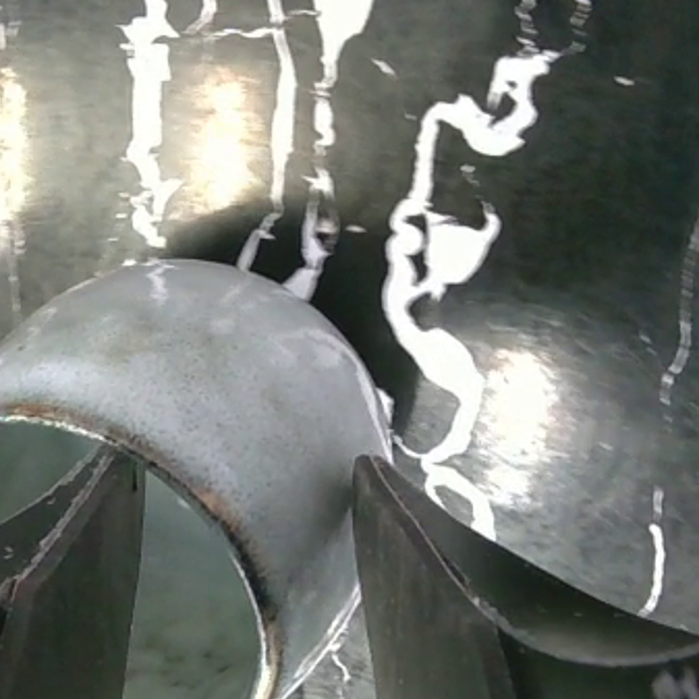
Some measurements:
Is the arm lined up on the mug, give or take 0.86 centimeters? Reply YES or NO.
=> NO
